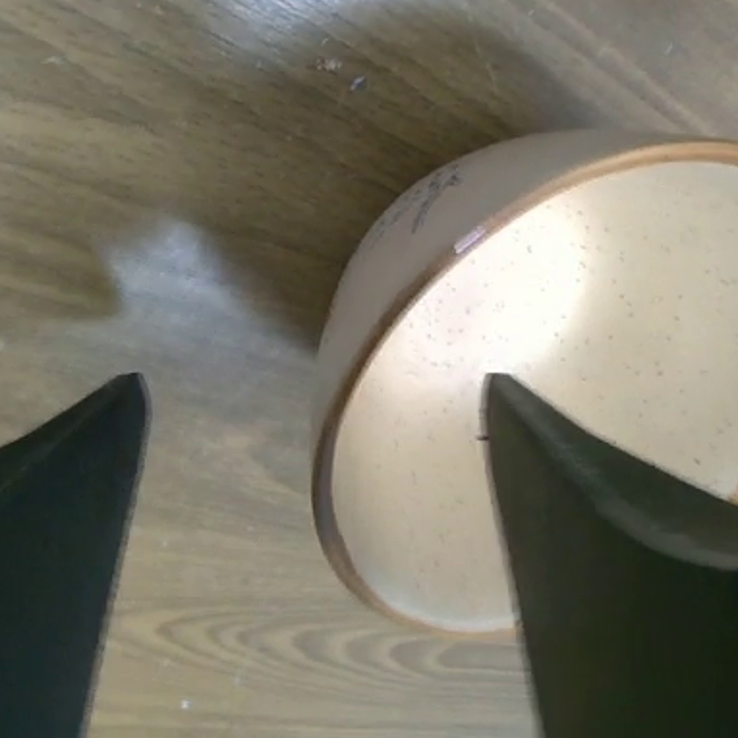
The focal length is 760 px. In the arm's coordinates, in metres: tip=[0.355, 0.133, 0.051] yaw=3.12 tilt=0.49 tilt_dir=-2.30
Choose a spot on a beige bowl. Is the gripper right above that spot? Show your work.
Beige bowl: at (661, 283)
Where the gripper would land: (266, 308)
Error right in the picture ≈ 0.089 m
Error up in the picture ≈ 0.005 m
Picture right, in the arm's axes = (cos(yaw), sin(yaw)) = (cos(3.12), sin(3.12)) = (-1.000, 0.022)
Picture up, in the arm's axes = (-sin(yaw), cos(yaw)) = (-0.022, -1.000)
Move = error right · picture right + error up · picture up = 0.089 · (-1.000, 0.022) + 0.005 · (-0.022, -1.000) = (-0.089, -0.003) m
Target = tip + move = (0.355, 0.133) + (-0.089, -0.003) = (0.266, 0.130) m
Length of the move = √((-0.089)² + (-0.003)²) = 0.089 m
Lined up (within 0.02 m)? 0.089 ≥ 0.02, so no
